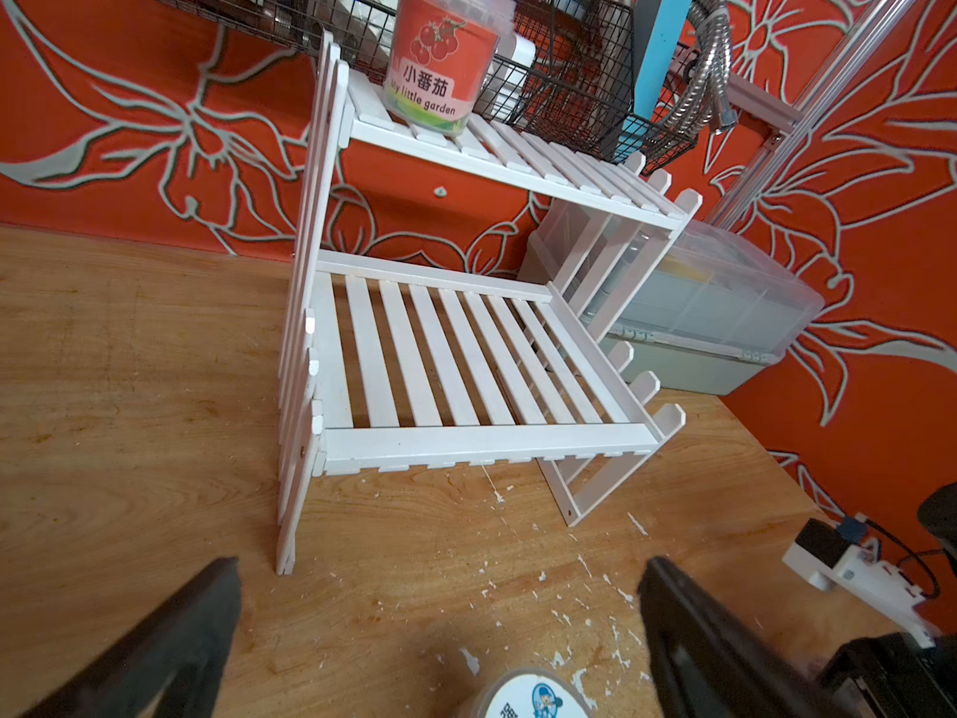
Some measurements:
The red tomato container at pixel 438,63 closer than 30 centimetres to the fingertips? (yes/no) Yes
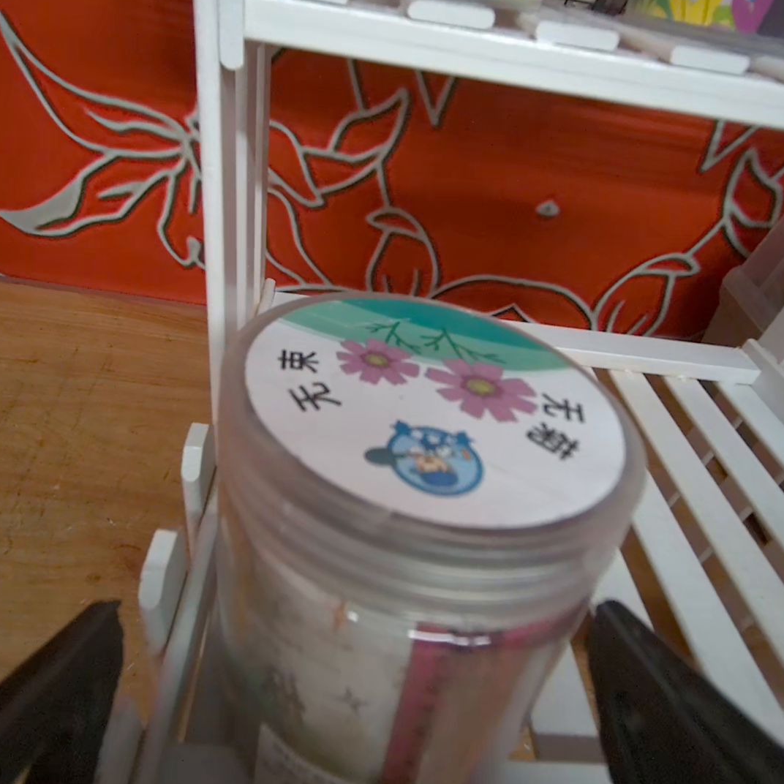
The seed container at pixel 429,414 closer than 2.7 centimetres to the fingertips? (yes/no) No
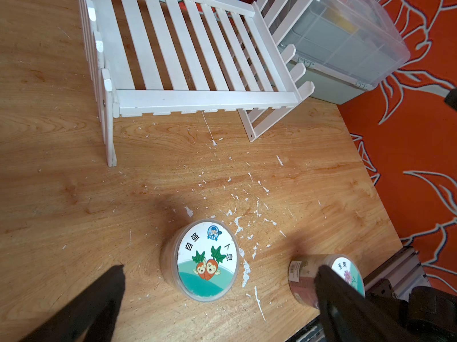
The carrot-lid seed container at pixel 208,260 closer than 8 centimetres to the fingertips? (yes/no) No
